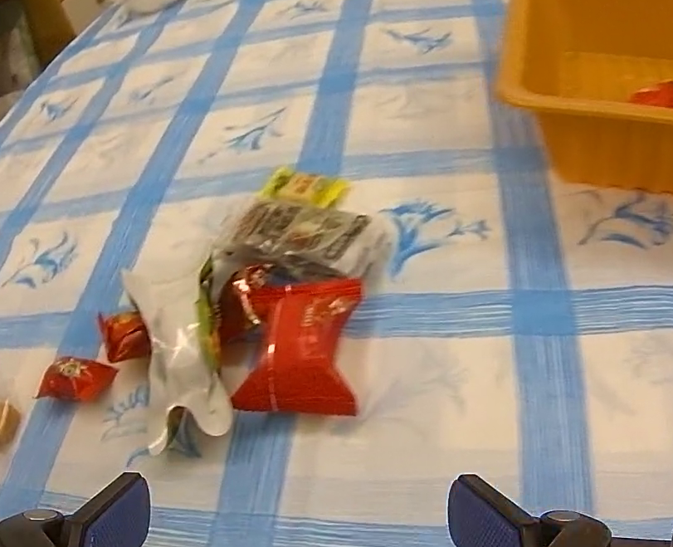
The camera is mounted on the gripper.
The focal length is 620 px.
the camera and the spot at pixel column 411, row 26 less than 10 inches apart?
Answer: No.
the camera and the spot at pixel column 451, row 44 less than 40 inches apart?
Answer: Yes.
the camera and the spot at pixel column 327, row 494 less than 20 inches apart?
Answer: Yes.
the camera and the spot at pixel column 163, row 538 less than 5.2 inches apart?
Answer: No.
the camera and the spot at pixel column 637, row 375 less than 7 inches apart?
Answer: No.
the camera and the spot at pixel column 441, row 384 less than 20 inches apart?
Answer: Yes.
